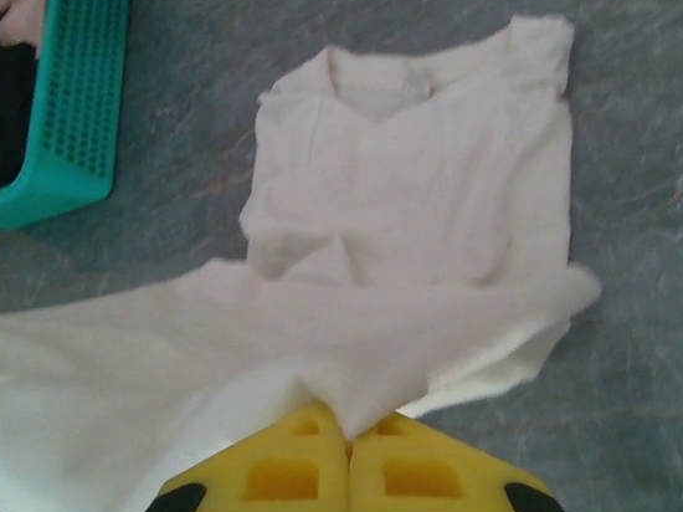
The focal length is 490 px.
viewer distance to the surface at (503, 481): 0.063m
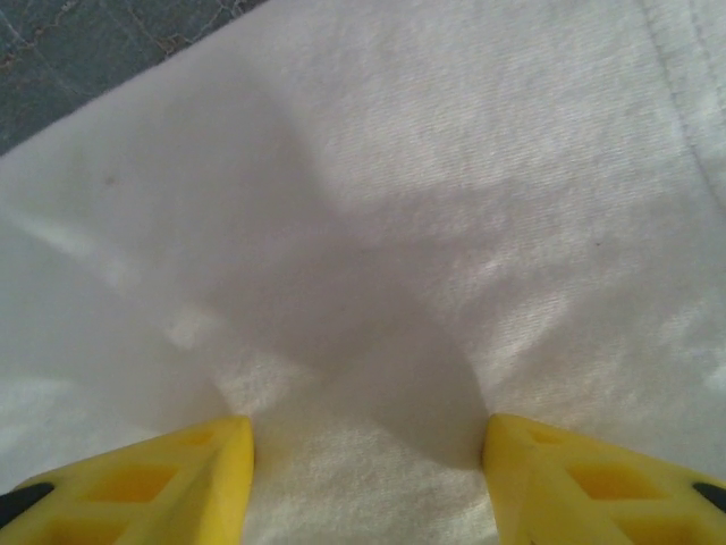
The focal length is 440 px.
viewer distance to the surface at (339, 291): 0.094m
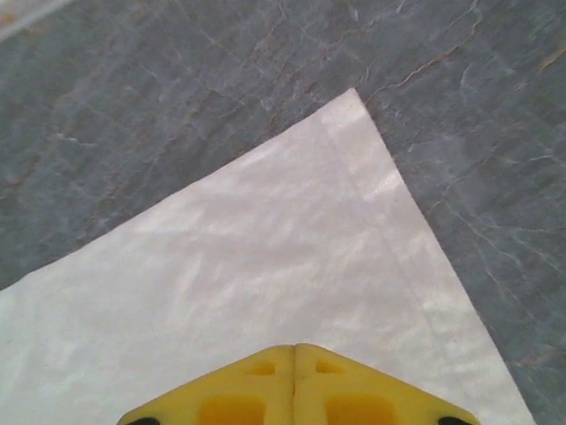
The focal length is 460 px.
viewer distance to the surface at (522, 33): 0.195m
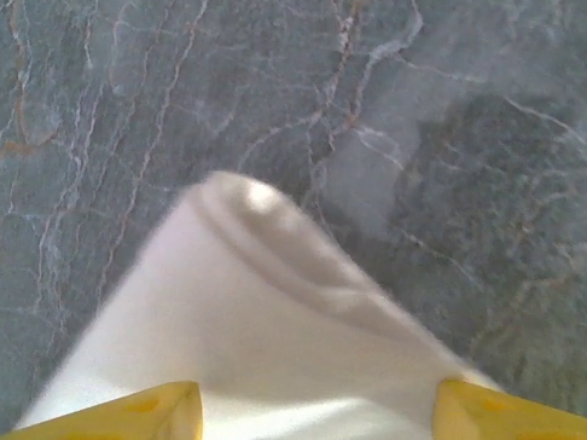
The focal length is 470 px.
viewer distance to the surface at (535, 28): 0.082m
